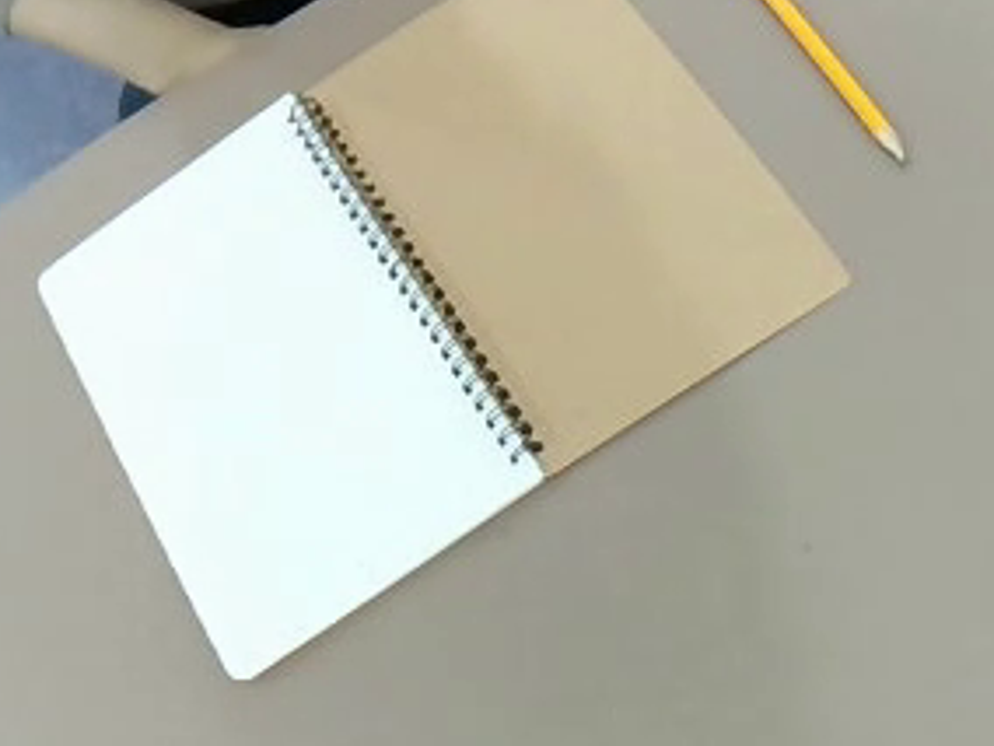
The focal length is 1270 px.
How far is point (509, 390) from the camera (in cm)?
47.5
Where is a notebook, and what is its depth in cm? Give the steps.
Position in the image: (439, 281)
Edges: (127, 482), (705, 99)
Apparent size = sqrt((705 - 127)**2 + (482 - 99)**2) = 693 px
Physical size ~ 28.0 cm
Depth = focal length * physical size / apparent size = 1270 * 28.0 / 693 = 51.3 cm
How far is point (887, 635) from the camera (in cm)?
43.4
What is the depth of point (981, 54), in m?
0.471
